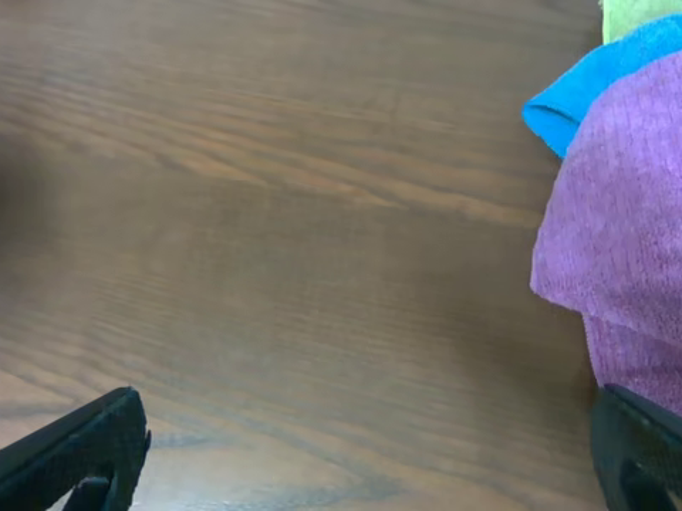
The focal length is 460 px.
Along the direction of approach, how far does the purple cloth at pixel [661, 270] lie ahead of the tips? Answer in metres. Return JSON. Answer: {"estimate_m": 0.164}
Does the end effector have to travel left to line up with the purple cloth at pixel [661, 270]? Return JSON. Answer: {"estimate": false}
